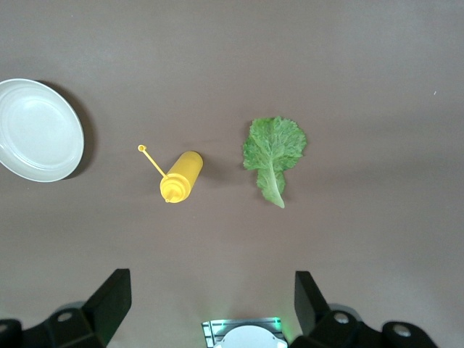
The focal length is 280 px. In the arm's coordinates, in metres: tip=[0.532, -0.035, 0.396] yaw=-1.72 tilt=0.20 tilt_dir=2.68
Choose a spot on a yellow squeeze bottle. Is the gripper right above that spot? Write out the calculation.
Yellow squeeze bottle: at (181, 177)
Spot straight below the gripper: (238, 143)
Error right in the image ≈ -0.082 m
Error up in the image ≈ -0.025 m
Image right, in the arm's axes = (cos(yaw), sin(yaw)) = (cos(-1.72), sin(-1.72)) = (-0.149, -0.989)
Image up, in the arm's axes = (-sin(yaw), cos(yaw)) = (0.989, -0.149)
Move = error right · image right + error up · image up = -0.082 · (-0.149, -0.989) + (-0.025) · (0.989, -0.149) = (-0.013, 0.085) m
New position = tip + move = (0.532, -0.035) + (-0.013, 0.085) = (0.519, 0.050) m
Length of the move = √((-0.013)² + 0.085²) = 0.086 m
Lined up (within 0.02 m)? 0.086 ≥ 0.02, so no
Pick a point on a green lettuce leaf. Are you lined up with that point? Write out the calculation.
Green lettuce leaf: at (273, 154)
Spot straight below the gripper: (238, 143)
Error right in the image ≈ 0.065 m
Error up in the image ≈ -0.016 m
Image right, in the arm's axes = (cos(yaw), sin(yaw)) = (cos(-1.72), sin(-1.72)) = (-0.149, -0.989)
Image up, in the arm's axes = (-sin(yaw), cos(yaw)) = (0.989, -0.149)
Move = error right · image right + error up · image up = 0.065 · (-0.149, -0.989) + (-0.016) · (0.989, -0.149) = (-0.026, -0.062) m
New position = tip + move = (0.532, -0.035) + (-0.026, -0.062) = (0.506, -0.097) m
Length of the move = √((-0.026)² + (-0.062)²) = 0.067 m
Lined up (within 0.02 m)? 0.067 ≥ 0.02, so no
